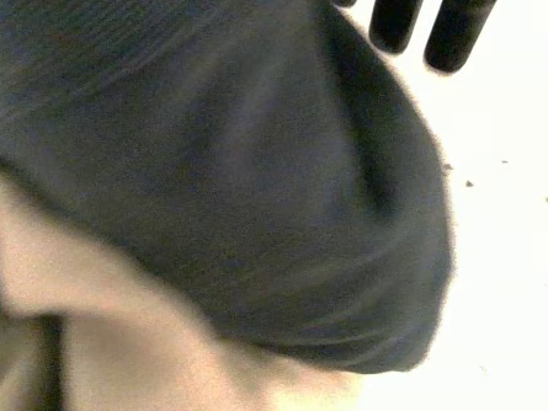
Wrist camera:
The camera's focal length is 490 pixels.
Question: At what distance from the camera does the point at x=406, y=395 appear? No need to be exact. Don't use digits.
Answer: four hundred sixty-four millimetres

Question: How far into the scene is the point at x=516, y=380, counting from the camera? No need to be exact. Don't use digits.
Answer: four hundred fifty-one millimetres

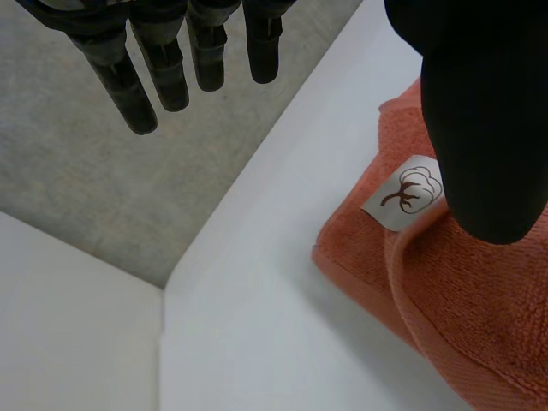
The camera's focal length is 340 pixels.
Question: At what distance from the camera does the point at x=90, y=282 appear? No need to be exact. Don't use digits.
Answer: four hundred ninety-six millimetres

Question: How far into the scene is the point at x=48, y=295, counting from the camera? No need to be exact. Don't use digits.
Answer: four hundred fourteen millimetres

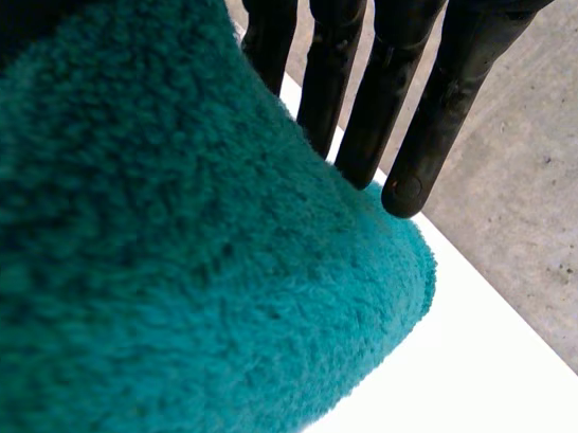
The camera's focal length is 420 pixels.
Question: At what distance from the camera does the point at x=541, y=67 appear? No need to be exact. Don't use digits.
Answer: five hundred twenty-nine millimetres

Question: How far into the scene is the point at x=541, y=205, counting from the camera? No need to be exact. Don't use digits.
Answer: five hundred twenty-five millimetres

